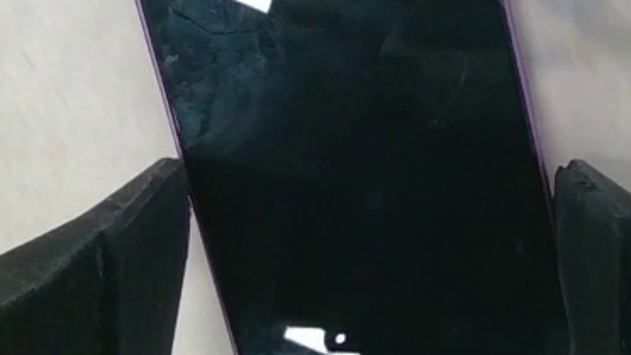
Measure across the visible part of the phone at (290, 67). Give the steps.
Physical size ≈ 7.1 cm
Edge pixels: (165, 95), (507, 19)
Size in the image = √((507 - 165)² + (95 - 19)²) = 350 px
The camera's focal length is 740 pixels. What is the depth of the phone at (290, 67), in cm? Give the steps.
Depth = focal length · physical size / size in the image = 740 · 7.1 / 350 = 15.0 cm
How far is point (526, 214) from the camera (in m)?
0.15
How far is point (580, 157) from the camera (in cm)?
15.4
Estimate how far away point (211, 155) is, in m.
0.15
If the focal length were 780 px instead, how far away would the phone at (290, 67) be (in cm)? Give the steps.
Depth = focal length · physical size / size in the image = 780 · 7.1 / 350 = 15.8 cm
